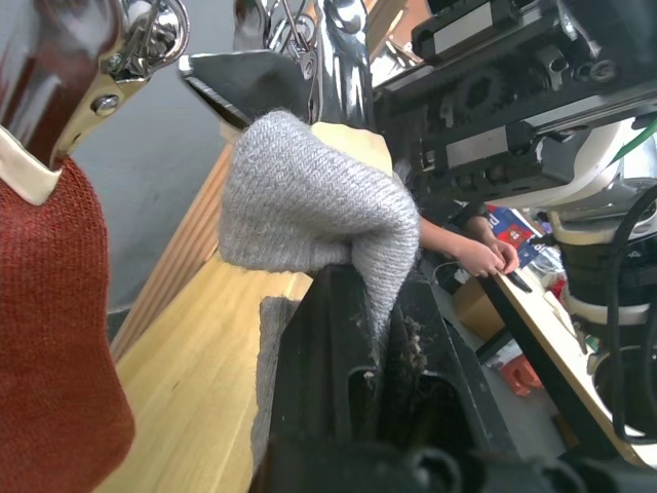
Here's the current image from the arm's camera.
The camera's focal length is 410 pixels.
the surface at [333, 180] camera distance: 70 mm
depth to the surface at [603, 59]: 101 mm
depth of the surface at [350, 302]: 70 mm
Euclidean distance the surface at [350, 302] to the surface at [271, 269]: 22 mm
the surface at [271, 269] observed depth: 84 mm
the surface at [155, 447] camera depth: 280 mm
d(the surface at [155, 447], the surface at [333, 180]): 285 mm
